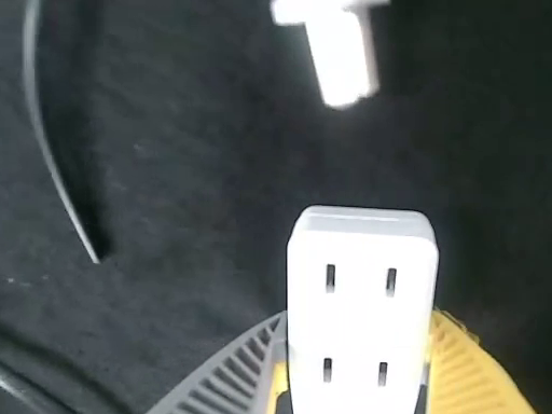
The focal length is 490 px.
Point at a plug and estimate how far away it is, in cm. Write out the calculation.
Pixel: (362, 264)
Endpoints: (288, 323), (428, 323)
Size in the image = 428 - 288 = 140 px
Real size: about 3.0 cm
Depth = focal length * real size / size in the image = 490 * 3.0 / 140 = 10.5 cm
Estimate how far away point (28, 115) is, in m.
0.113
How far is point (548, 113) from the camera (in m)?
0.107
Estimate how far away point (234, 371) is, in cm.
10.0
